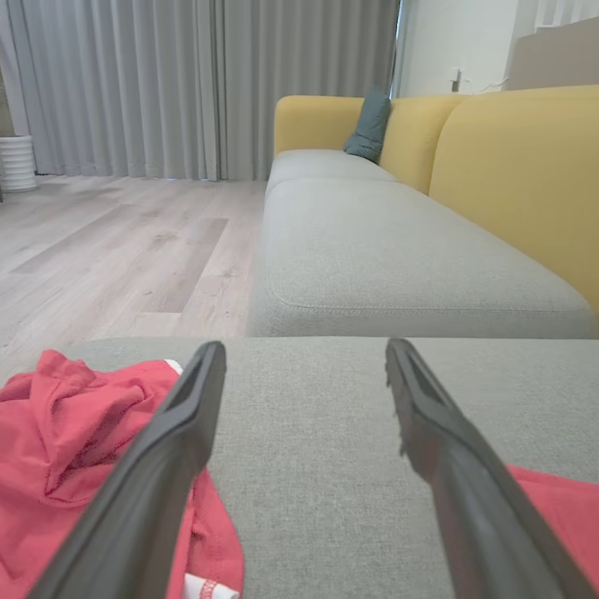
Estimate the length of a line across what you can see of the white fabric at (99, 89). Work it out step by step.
Physical size ≈ 156.4 cm
Opposite edges: (23, 89), (213, 89)
Size in the image = 213 - 23 = 190 px
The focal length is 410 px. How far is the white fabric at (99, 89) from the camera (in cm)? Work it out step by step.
Distance = focal length * physical size / size in the image = 410 * 156.4 / 190 = 337.5 cm
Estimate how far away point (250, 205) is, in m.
2.714
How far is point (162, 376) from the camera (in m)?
0.343
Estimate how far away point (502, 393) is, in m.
0.351
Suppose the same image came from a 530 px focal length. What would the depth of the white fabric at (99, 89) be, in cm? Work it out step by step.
Distance = focal length * physical size / size in the image = 530 * 156.4 / 190 = 436.3 cm
